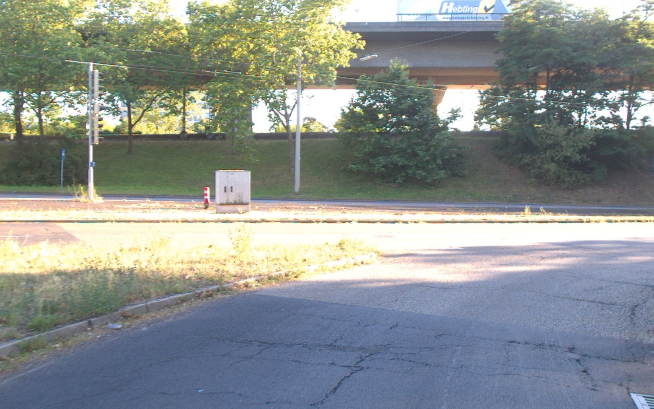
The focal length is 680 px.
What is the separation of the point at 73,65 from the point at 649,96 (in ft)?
144

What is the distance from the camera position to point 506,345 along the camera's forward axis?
273 inches

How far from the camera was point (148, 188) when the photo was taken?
4706cm

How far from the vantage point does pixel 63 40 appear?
42.5 meters

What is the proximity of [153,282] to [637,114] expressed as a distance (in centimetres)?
5682

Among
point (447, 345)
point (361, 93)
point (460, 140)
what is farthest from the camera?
point (460, 140)

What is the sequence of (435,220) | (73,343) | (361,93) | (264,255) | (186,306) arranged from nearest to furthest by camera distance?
(73,343)
(186,306)
(264,255)
(435,220)
(361,93)

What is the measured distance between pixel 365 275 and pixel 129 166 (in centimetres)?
4576

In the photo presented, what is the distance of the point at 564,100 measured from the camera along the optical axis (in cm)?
5309

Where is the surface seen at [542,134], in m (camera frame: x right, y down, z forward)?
(20.03, -6.22, 63.30)

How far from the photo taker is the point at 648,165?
191 feet

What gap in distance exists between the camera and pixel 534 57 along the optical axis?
58.3 metres

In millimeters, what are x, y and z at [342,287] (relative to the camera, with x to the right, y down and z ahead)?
(236, 1195, 10230)

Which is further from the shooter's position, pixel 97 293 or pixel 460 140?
pixel 460 140

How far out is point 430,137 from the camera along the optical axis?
5318cm

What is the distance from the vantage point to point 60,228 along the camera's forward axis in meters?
17.5

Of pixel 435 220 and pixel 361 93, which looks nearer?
pixel 435 220

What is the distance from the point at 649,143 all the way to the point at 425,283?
1894 inches

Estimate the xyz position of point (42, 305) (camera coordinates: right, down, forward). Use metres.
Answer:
(-2.96, 1.00, 6.97)

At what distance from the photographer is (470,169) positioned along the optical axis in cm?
5544

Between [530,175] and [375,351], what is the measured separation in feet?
167

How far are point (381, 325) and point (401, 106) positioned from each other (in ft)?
146

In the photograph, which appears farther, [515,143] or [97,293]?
[515,143]
